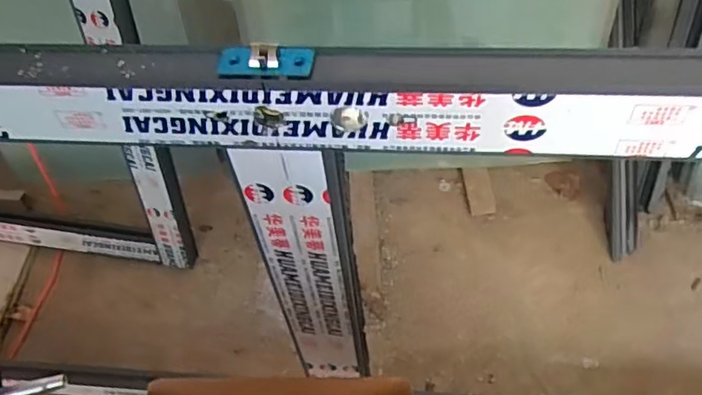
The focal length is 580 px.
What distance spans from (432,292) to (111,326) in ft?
1.93

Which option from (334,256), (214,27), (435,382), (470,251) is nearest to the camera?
(334,256)

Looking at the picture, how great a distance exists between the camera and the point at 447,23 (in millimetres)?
1704

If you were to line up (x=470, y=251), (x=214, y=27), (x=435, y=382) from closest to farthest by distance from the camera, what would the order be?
(x=435, y=382), (x=470, y=251), (x=214, y=27)

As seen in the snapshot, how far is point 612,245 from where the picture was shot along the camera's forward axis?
3.373 feet

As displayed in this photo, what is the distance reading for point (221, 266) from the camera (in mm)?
1092

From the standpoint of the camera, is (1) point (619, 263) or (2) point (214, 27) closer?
(1) point (619, 263)

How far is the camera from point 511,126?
1.168 feet

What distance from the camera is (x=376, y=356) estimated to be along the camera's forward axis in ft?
3.14

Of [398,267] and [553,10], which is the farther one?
[398,267]

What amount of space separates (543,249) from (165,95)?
0.83m

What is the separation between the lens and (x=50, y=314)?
107.3 centimetres

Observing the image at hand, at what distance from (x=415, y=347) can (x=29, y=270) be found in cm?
72.5

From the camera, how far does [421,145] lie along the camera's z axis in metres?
0.38

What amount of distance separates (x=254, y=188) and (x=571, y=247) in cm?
76.9

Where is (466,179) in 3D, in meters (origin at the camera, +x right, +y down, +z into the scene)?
(0.225, -0.035, 1.142)

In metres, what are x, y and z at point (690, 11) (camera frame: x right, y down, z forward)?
(0.508, -0.278, 0.876)

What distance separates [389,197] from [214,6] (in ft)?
1.72

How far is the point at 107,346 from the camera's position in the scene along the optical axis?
1.05 m

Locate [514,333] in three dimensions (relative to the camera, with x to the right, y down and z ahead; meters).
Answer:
(0.268, 0.222, 0.958)

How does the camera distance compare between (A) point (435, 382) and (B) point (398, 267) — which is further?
(B) point (398, 267)

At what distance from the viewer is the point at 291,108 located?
36.0cm

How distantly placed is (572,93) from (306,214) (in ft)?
0.71
